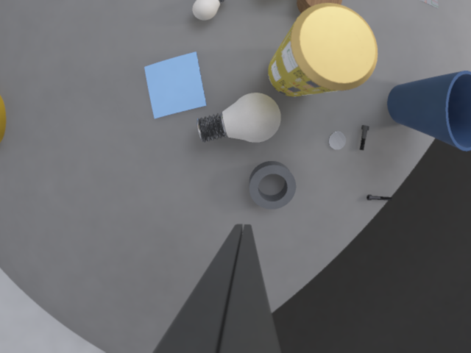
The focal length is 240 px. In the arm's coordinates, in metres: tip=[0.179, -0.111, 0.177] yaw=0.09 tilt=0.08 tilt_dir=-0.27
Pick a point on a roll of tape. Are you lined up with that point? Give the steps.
Roll of tape: pixel (272, 198)
Going straight down, the gripper lands at: (243, 168)
Error right in the picture ≈ 0.032 m
Error up in the picture ≈ -0.033 m
Picture right, in the arm's axes = (cos(yaw), sin(yaw)) = (cos(0.09), sin(0.09)) = (0.996, 0.090)
Picture up, in the arm's axes = (-sin(yaw), cos(yaw)) = (-0.090, 0.996)
Move = error right × picture right + error up × picture up = 0.032 × (0.996, 0.090) + (-0.033) × (-0.090, 0.996) = (0.035, -0.030) m
Target = tip + move = (0.179, -0.111) + (0.035, -0.030) = (0.214, -0.141) m
Length of the move = √(0.035² + (-0.030)²) = 0.046 m
Lined up (within 0.02 m)? 0.046 ≥ 0.02, so no
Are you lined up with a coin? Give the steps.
Coin: pixel (337, 140)
Going straight down, the gripper lands at: (243, 168)
Error right in the picture ≈ 0.107 m
Error up in the picture ≈ 0.032 m
Picture right, in the arm's axes = (cos(yaw), sin(yaw)) = (cos(0.09), sin(0.09)) = (0.996, 0.090)
Picture up, in the arm's axes = (-sin(yaw), cos(yaw)) = (-0.090, 0.996)
Move = error right × picture right + error up × picture up = 0.107 × (0.996, 0.090) + 0.032 × (-0.090, 0.996) = (0.104, 0.042) m
Target = tip + move = (0.179, -0.111) + (0.104, 0.042) = (0.283, -0.069) m
Length of the move = √(0.104² + 0.042²) = 0.112 m
Lined up (within 0.02 m)? 0.112 ≥ 0.02, so no
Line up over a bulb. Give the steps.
Bulb: pixel (243, 120)
Going straight down, the gripper lands at: (243, 168)
Error right in the picture ≈ 0.000 m
Error up in the picture ≈ 0.056 m
Picture right, in the arm's axes = (cos(yaw), sin(yaw)) = (cos(0.09), sin(0.09)) = (0.996, 0.090)
Picture up, in the arm's axes = (-sin(yaw), cos(yaw)) = (-0.090, 0.996)
Move = error right × picture right + error up × picture up = 0.000 × (0.996, 0.090) + 0.056 × (-0.090, 0.996) = (-0.005, 0.056) m
Target = tip + move = (0.179, -0.111) + (-0.005, 0.056) = (0.174, -0.055) m
Length of the move = √((-0.005)² + 0.056²) = 0.056 m
Lined up already (within 0.02 m)? 0.056 ≥ 0.02, so no
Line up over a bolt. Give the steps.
Bolt: pixel (363, 136)
Going straight down, the gripper lands at: (243, 168)
Error right in the picture ≈ 0.139 m
Error up in the picture ≈ 0.041 m
Picture right, in the arm's axes = (cos(yaw), sin(yaw)) = (cos(0.09), sin(0.09)) = (0.996, 0.090)
Picture up, in the arm's axes = (-sin(yaw), cos(yaw)) = (-0.090, 0.996)
Move = error right × picture right + error up × picture up = 0.139 × (0.996, 0.090) + 0.041 × (-0.090, 0.996) = (0.135, 0.053) m
Target = tip + move = (0.179, -0.111) + (0.135, 0.053) = (0.314, -0.058) m
Length of the move = √(0.135² + 0.053²) = 0.145 m
Lined up already (within 0.02 m)? 0.145 ≥ 0.02, so no
